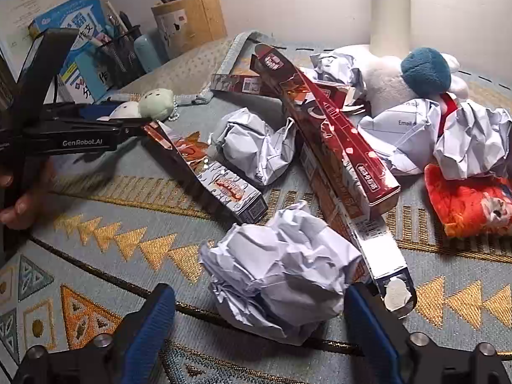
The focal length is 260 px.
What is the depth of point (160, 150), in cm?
22.0
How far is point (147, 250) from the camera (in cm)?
15.8
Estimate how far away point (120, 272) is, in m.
0.15
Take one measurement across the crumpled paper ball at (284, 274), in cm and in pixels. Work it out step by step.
Physical span ~ 5.8 cm
Endpoints: (218, 311), (347, 241)
Apparent span = sqrt((347 - 218)**2 + (311 - 241)**2) = 147 px
